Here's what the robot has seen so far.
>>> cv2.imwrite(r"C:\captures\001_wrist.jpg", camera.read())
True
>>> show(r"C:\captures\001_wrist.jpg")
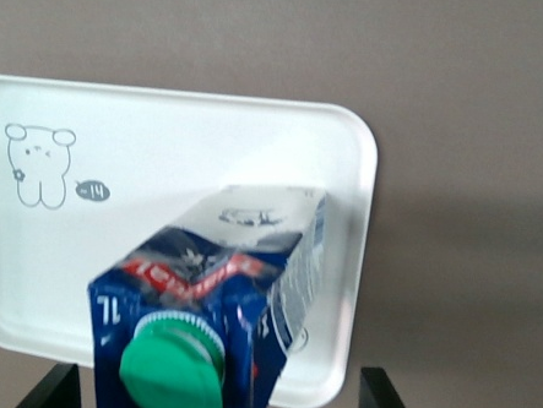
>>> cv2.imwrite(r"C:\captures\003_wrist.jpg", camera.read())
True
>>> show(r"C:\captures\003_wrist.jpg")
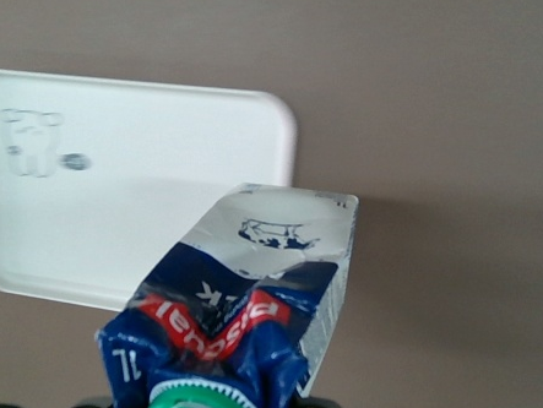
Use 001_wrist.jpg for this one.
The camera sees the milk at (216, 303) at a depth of 15.0 centimeters.
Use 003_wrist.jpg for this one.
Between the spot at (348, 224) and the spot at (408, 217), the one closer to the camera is the spot at (348, 224).
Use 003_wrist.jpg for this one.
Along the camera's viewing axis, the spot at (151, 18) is 40.3 centimeters out.
